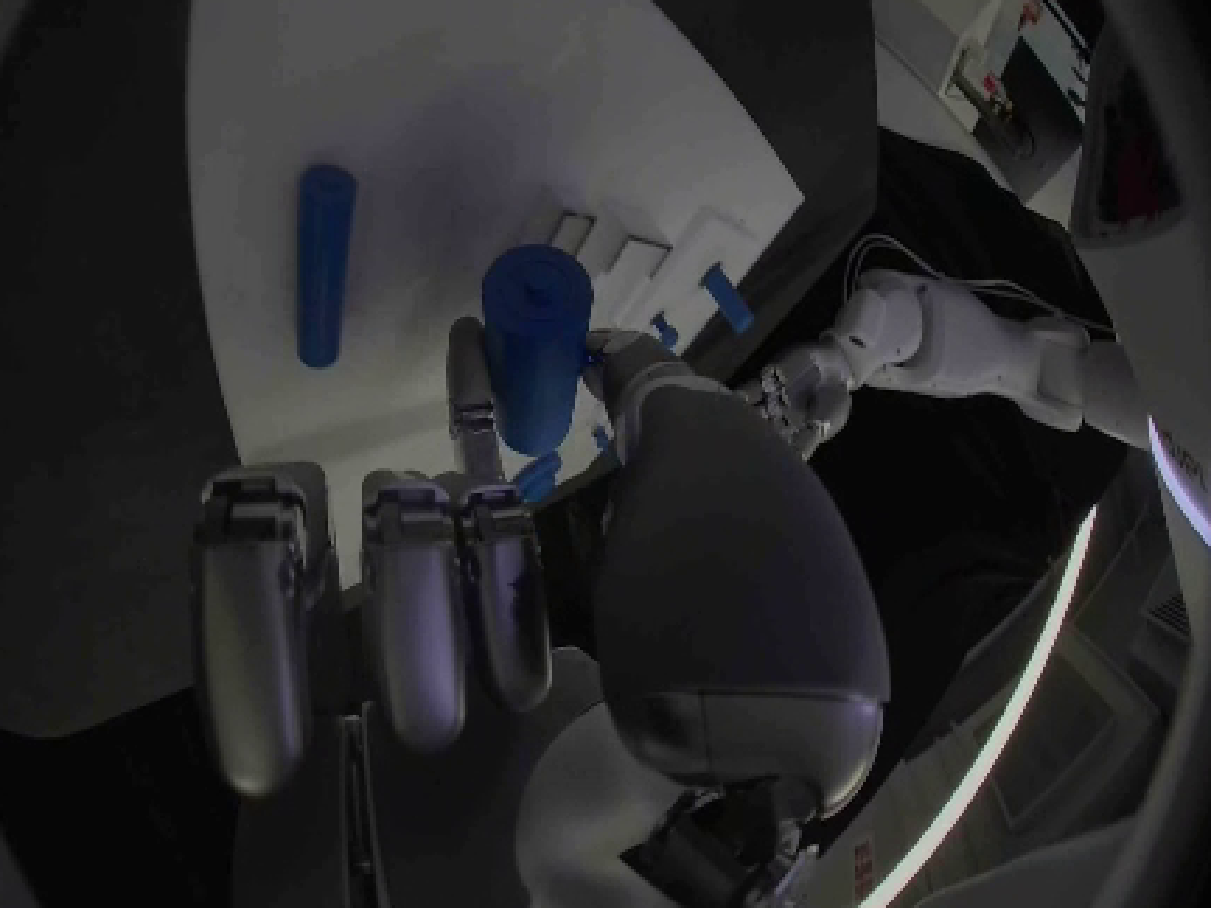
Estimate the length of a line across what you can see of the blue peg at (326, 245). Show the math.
Physical size ≈ 4.7 cm
Opposite edges: (326, 163), (326, 365)
Size in pixels = 365 − 163 = 202 px
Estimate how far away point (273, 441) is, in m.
0.125
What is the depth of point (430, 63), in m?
0.070
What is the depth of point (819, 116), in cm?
17.6
